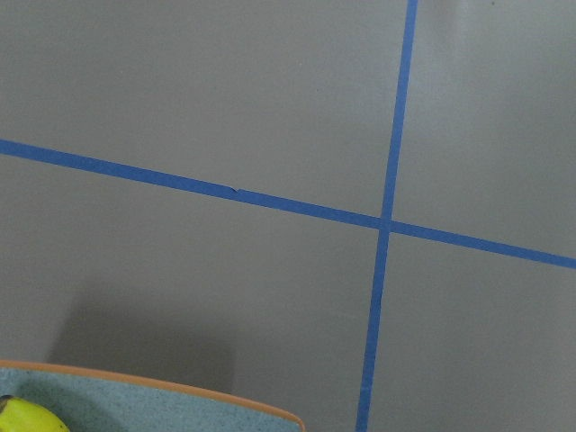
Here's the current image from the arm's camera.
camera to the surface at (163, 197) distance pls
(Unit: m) 0.321 m
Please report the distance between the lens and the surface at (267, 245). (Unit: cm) 33.8 cm
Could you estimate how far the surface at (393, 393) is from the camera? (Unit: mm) 354 mm
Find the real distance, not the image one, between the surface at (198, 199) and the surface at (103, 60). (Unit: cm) 12.8 cm
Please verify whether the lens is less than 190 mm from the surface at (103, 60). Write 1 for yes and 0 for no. 0
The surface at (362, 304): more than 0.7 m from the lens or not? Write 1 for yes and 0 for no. 0
